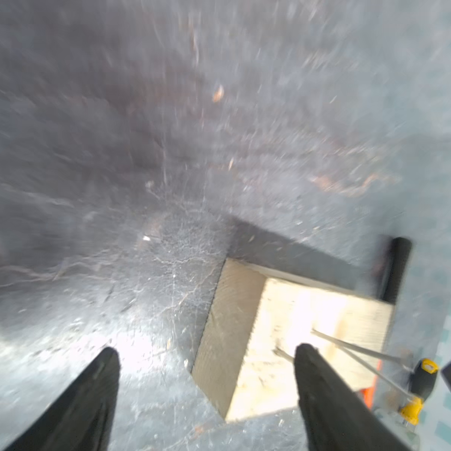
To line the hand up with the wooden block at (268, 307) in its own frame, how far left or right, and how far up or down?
3.6 centimeters to the right, 2.0 centimeters down.
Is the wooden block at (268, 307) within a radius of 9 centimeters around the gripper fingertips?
Yep.
